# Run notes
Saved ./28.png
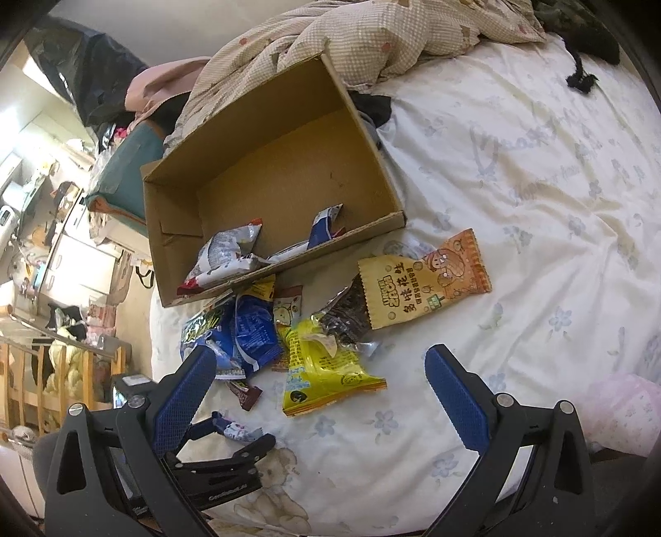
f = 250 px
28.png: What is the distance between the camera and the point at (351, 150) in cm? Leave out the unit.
27.6
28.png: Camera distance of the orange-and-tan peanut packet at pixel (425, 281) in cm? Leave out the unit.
19.5
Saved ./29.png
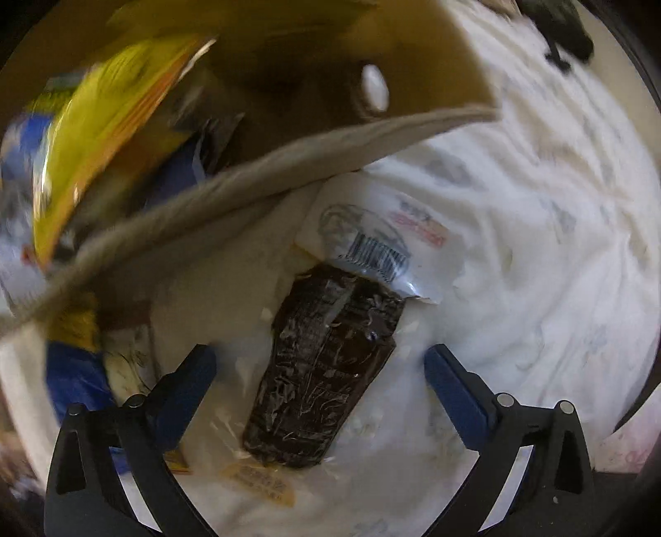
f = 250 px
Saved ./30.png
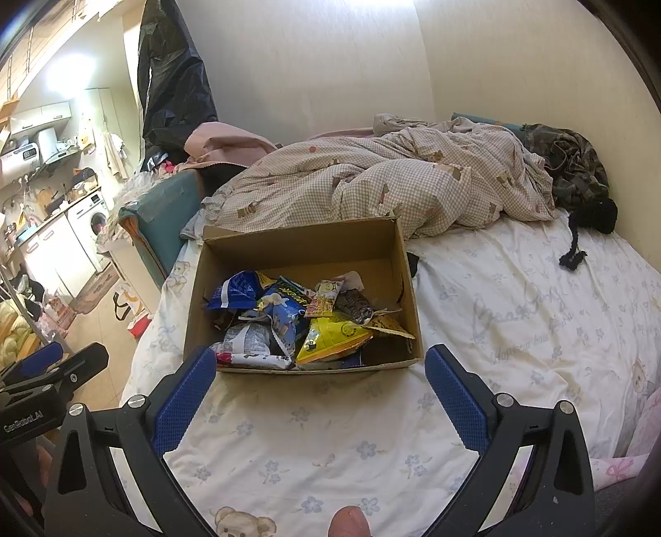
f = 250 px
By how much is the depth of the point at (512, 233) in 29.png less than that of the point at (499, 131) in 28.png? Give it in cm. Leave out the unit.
9.9
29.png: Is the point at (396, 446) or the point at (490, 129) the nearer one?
point at (396, 446)
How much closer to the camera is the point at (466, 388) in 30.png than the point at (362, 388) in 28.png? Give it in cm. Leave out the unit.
11.6
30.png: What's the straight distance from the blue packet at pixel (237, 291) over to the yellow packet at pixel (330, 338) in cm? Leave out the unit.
14.2
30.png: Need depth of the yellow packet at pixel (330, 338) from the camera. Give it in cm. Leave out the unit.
28.4
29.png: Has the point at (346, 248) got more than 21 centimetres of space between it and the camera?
no
